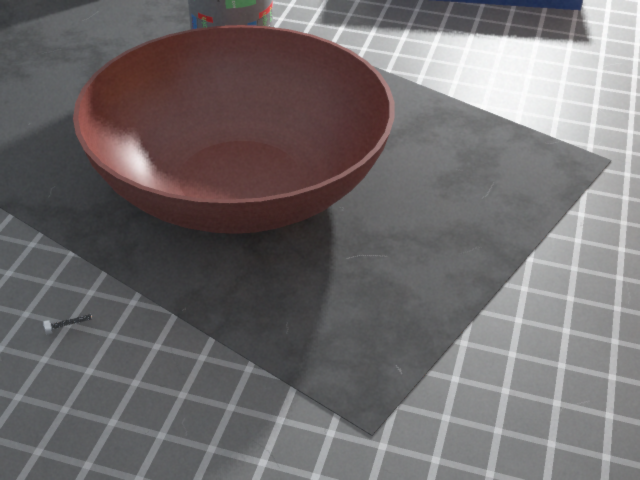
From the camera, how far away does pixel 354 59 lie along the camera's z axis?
593 millimetres

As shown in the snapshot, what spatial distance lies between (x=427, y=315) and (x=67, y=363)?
0.194 meters

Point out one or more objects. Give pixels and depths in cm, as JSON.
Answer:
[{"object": "bolt", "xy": [64, 323], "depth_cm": 48.7}]

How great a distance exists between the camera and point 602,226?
0.563 metres

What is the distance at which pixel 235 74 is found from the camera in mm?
629

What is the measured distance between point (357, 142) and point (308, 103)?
0.058 m

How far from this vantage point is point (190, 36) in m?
0.614

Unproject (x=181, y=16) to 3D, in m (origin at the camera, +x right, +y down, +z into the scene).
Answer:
(-0.115, -0.185, 0.753)

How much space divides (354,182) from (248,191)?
8.9 cm

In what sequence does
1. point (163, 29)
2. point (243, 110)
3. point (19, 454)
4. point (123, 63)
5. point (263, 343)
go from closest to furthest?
1. point (19, 454)
2. point (263, 343)
3. point (123, 63)
4. point (243, 110)
5. point (163, 29)

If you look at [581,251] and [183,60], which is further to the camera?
[183,60]

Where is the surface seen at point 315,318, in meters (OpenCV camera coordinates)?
(-0.002, 0.043, 0.498)

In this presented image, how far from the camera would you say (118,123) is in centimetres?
58.3

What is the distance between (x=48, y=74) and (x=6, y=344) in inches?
10.69

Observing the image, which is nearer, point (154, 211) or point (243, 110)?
point (154, 211)

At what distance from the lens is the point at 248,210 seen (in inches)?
19.06

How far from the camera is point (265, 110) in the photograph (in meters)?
0.627

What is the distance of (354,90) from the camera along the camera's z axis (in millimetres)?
597
